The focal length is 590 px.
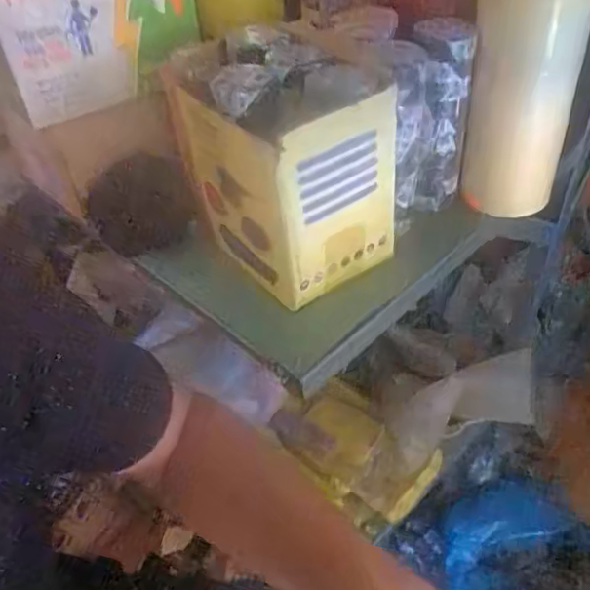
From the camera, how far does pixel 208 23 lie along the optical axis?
60.9 centimetres

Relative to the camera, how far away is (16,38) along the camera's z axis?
534 millimetres

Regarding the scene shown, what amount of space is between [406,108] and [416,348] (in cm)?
56.7

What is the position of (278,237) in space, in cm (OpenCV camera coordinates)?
(-1.3, -4.8, 50.1)

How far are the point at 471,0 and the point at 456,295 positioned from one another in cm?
59.1

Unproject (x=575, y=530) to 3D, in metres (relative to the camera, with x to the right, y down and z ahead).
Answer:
(0.489, 0.409, 0.984)

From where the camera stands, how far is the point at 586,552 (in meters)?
0.97

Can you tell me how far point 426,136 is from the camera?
0.57 m

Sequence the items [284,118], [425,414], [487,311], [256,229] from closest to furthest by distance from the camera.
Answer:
[284,118] → [256,229] → [425,414] → [487,311]

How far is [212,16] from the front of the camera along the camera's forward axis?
1.996 feet

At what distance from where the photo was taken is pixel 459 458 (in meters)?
1.02

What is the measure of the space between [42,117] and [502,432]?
99.8 cm

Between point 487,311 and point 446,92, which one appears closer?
point 446,92

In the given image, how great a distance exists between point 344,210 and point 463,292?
2.081 ft

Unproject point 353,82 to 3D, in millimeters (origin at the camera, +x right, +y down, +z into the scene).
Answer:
(47, -168, 473)

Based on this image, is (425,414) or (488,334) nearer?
(425,414)

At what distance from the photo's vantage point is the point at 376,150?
1.565ft

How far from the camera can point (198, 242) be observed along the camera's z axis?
0.66 m

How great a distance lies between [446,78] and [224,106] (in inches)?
7.85

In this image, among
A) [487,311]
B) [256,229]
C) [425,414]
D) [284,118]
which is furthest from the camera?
[487,311]

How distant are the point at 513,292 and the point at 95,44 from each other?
2.696 ft

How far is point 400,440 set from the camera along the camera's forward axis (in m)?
0.95

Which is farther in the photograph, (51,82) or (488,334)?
(488,334)
